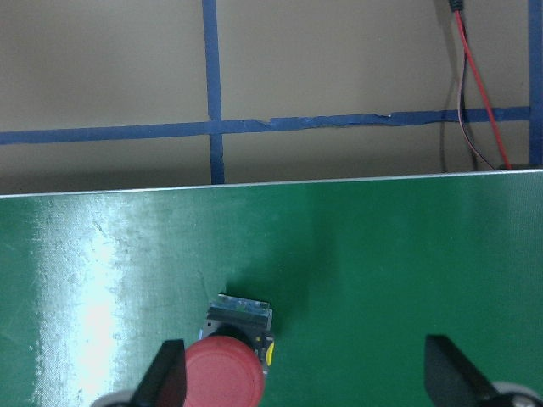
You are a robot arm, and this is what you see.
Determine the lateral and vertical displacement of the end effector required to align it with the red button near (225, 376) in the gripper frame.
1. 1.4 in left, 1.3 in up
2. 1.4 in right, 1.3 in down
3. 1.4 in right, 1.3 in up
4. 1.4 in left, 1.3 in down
4
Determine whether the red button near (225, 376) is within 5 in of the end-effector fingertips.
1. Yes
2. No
1
